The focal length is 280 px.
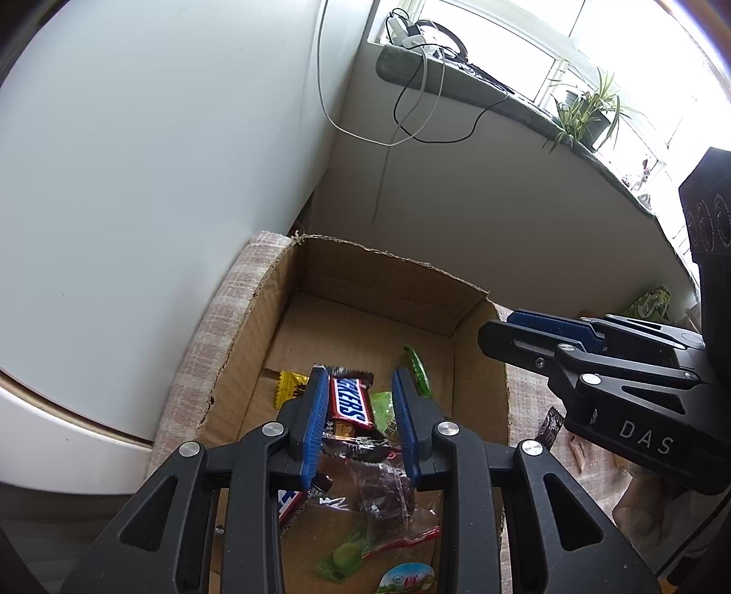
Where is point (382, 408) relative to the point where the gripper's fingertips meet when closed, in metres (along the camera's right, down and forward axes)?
(0.016, 0.037, 0.054)

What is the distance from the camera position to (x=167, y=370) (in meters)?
0.17

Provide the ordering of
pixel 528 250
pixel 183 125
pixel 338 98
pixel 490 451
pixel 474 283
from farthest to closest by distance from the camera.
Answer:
pixel 474 283, pixel 528 250, pixel 338 98, pixel 183 125, pixel 490 451

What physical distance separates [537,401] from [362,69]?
595mm

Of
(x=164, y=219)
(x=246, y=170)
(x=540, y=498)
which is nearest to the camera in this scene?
(x=540, y=498)

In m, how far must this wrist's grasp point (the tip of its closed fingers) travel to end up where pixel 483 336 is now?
0.07

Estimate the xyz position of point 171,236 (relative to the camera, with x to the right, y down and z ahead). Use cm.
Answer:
(-11.8, -4.2, 14.4)

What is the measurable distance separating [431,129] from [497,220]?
26.8cm

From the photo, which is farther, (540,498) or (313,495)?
(313,495)

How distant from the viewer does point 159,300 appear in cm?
14.9

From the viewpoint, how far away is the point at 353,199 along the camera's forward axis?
632 millimetres

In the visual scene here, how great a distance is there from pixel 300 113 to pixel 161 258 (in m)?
0.25

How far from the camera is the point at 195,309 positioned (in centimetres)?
20.3

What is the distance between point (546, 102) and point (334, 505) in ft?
4.97

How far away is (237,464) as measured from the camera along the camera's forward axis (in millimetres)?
62

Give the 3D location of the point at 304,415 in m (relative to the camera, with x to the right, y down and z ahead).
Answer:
(-0.018, 0.036, 0.086)

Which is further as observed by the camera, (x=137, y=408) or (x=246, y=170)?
(x=246, y=170)

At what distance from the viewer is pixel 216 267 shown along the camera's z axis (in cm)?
22.5

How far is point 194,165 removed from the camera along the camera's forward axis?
0.14 m

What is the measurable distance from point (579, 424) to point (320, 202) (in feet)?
2.26

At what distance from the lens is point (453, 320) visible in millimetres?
237

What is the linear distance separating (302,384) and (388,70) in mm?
535

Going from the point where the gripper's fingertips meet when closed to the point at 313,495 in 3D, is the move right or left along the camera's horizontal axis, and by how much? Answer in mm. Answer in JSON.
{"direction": "left", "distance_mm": 28}

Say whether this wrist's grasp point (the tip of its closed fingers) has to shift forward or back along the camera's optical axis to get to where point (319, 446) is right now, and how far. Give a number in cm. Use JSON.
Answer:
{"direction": "back", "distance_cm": 4.8}

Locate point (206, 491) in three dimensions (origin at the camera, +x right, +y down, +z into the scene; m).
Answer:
(-0.044, 0.053, 0.058)

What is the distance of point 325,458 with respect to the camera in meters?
0.17
